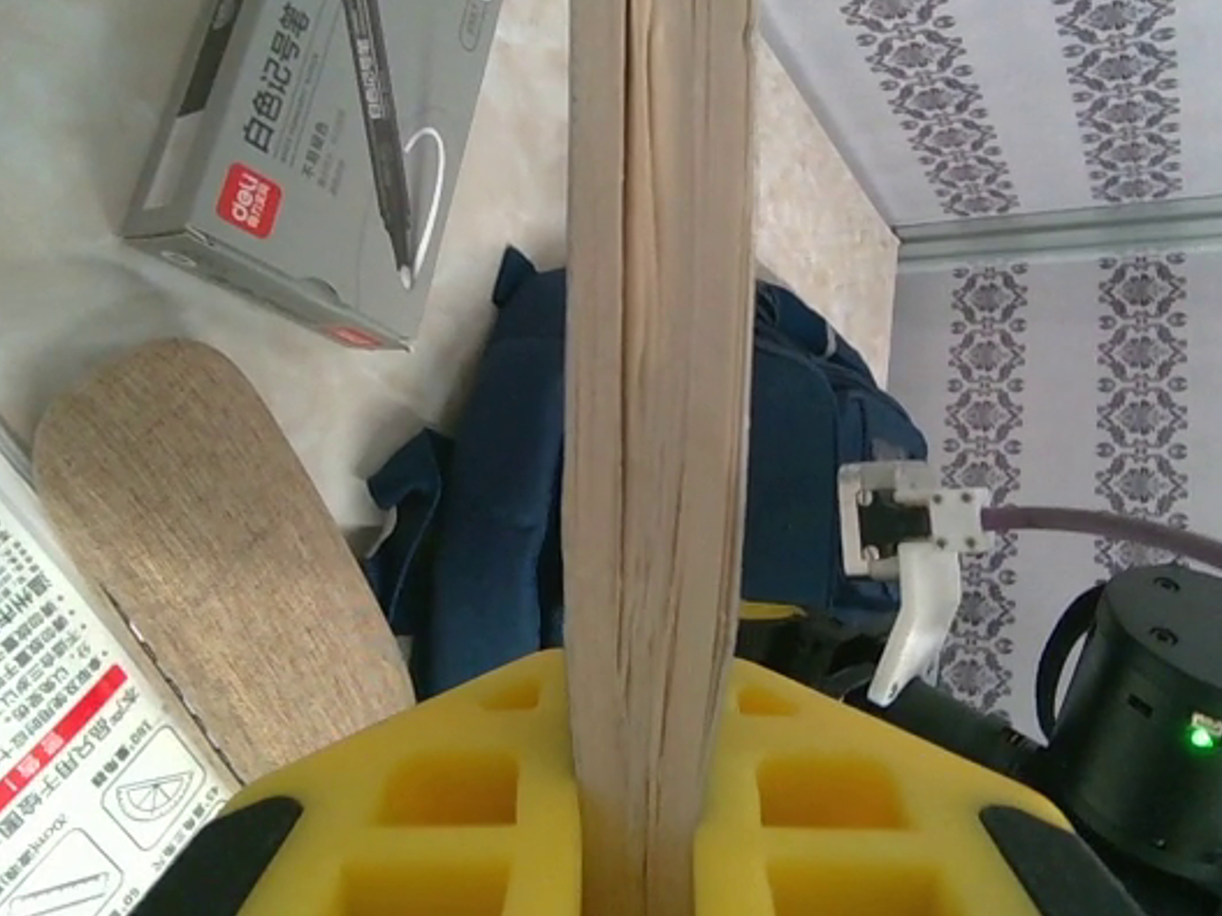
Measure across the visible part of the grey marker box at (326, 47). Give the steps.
Actual size ~ 8.8 cm
Edge pixels: (211, 8), (477, 99)
Size in the image = sqrt((477 - 211)**2 + (99 - 8)**2) = 281 px
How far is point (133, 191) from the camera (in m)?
0.25
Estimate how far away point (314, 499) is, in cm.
25.9
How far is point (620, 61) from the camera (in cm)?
6.4
